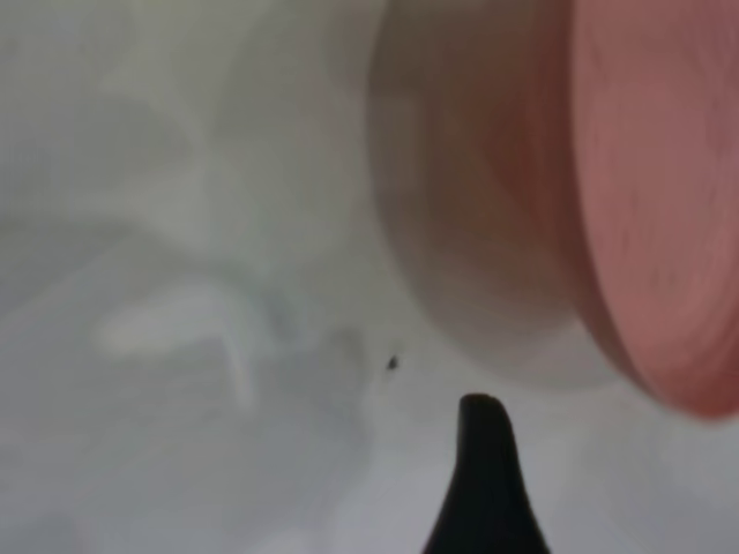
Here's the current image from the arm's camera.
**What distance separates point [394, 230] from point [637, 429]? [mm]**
149 millimetres

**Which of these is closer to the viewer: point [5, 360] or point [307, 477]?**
point [5, 360]

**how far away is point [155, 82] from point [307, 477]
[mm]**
134 millimetres

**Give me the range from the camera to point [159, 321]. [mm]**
213 millimetres

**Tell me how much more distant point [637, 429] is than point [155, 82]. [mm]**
98 millimetres

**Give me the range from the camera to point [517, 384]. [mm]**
280 millimetres

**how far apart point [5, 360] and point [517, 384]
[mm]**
180 millimetres

